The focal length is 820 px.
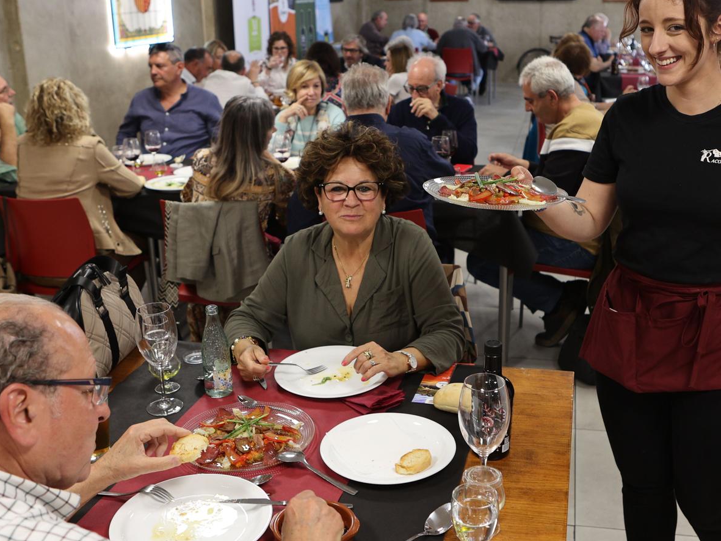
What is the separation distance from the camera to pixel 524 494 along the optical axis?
1.57 metres

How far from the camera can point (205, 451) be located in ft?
5.61

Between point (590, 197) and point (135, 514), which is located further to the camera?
point (590, 197)

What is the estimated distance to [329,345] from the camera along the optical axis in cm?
227

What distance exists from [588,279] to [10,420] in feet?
10.4

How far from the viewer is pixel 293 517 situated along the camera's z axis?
1.40 metres

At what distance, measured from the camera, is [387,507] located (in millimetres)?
1541

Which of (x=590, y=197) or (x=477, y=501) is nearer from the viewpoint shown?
(x=477, y=501)

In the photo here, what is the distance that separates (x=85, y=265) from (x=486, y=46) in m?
11.0

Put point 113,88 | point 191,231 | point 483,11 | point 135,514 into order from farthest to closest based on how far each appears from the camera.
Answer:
point 483,11, point 113,88, point 191,231, point 135,514

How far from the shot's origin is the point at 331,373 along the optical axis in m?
2.02

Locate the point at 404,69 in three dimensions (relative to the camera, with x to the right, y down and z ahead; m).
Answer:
(0.37, -1.68, 6.79)

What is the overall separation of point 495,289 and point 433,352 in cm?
305

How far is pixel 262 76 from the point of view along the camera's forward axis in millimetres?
7679

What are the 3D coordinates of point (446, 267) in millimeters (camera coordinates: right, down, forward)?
(369, -12, 3485)

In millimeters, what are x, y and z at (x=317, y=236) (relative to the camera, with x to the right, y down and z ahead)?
(-126, -102, 2424)

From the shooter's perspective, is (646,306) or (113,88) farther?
(113,88)

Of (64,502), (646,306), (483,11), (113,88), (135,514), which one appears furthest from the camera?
(483,11)

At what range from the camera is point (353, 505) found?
1548mm

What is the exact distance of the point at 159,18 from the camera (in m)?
8.14

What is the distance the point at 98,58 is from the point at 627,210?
6.13 meters

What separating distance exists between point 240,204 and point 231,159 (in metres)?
0.22

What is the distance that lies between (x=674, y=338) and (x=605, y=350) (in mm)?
178
